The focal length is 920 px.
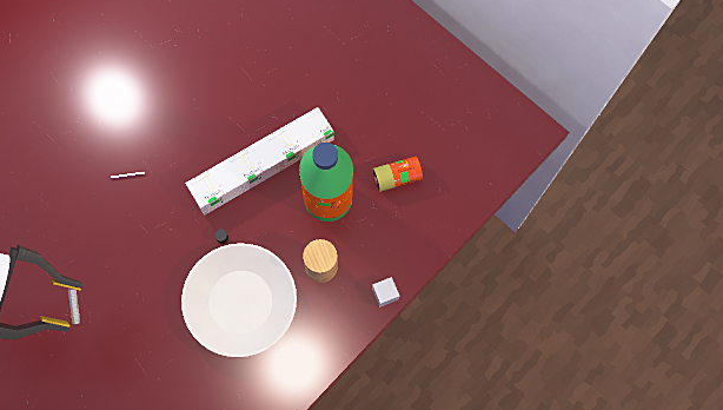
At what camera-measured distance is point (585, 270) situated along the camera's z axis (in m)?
1.938

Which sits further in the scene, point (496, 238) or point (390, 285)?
point (496, 238)

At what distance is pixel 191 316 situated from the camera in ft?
3.910

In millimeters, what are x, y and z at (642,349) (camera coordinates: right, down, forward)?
(573, 294, 1893)

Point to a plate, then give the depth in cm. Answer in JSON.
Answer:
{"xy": [239, 299], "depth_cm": 121.3}

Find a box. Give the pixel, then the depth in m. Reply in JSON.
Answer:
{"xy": [259, 160], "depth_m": 1.234}

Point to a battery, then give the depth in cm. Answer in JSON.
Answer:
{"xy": [397, 173], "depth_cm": 123.6}

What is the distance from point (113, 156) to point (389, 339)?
813mm

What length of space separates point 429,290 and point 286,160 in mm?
755

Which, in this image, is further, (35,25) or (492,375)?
(492,375)

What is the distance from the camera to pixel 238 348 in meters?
1.183

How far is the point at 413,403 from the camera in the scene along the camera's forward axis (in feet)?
6.085

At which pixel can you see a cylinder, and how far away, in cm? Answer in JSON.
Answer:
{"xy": [320, 260], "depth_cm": 116.9}

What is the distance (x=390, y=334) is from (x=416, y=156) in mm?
699

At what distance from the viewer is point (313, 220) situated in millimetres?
1249

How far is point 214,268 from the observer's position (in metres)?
1.217

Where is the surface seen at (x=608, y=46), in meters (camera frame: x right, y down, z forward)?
(0.311, -0.200, 1.170)

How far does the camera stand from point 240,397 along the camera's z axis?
118.2 cm

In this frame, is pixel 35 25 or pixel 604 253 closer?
pixel 35 25

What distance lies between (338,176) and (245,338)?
0.255 meters

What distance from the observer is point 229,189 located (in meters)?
1.222
